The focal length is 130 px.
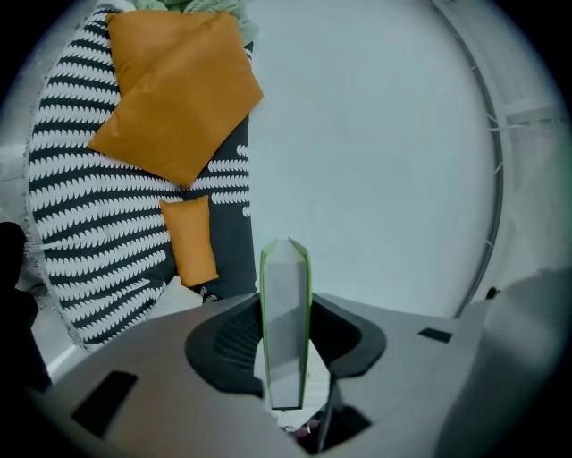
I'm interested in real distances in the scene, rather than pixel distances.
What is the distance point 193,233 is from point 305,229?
1.585 feet

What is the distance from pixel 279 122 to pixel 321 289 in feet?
2.864

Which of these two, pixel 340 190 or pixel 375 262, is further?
pixel 375 262

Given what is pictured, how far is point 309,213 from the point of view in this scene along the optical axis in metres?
0.610

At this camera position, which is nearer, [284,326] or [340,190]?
[284,326]

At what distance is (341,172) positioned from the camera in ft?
1.798

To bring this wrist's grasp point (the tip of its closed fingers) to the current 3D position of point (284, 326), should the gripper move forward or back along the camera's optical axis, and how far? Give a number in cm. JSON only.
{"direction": "back", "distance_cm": 2.2}

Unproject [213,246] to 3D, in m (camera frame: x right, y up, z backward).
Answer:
(-0.328, -0.079, -0.570)

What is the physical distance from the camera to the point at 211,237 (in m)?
0.559

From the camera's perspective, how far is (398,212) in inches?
22.25

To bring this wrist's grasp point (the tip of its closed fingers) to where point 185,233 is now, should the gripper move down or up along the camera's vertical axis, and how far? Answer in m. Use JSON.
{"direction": "up", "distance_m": 0.035}

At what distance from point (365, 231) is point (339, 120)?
0.536 metres

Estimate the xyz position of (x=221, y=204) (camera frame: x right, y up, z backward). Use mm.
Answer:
(-276, 107, -546)

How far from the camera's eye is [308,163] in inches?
21.68

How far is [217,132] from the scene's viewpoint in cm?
40.5

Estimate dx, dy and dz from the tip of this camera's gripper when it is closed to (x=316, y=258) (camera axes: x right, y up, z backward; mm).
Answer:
(153, -94, -557)

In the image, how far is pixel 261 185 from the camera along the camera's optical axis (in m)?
0.592

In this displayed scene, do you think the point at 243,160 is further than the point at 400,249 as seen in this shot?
No

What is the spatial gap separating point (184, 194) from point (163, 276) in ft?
1.190

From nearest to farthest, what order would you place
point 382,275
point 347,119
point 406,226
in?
point 347,119 → point 406,226 → point 382,275

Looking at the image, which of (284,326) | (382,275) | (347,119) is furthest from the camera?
(382,275)

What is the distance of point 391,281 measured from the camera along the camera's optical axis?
2.178 ft

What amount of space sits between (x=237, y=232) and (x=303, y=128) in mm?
556

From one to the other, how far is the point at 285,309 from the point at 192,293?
604 millimetres

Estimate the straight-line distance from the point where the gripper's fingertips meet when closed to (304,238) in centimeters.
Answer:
54.1

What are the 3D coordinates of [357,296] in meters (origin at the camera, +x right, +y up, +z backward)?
(0.440, -0.408, -0.708)

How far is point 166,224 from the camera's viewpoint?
1.361 feet
